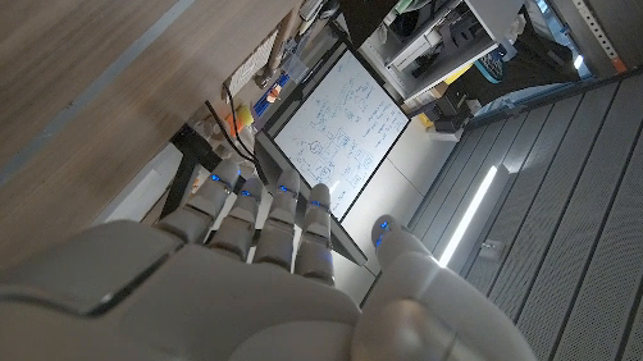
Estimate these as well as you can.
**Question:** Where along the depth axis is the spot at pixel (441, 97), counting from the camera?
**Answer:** The distance from the camera to the spot at pixel (441, 97) is 259cm.

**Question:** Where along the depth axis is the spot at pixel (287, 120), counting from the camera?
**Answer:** The distance from the camera to the spot at pixel (287, 120) is 207cm.

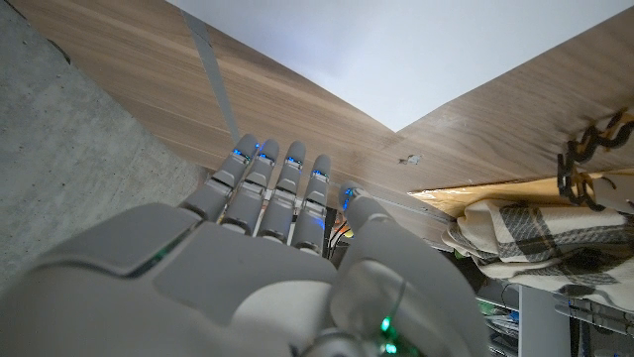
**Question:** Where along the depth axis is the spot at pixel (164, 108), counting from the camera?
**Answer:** The distance from the camera to the spot at pixel (164, 108) is 37cm.

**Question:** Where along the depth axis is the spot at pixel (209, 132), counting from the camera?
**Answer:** The distance from the camera to the spot at pixel (209, 132) is 41cm.

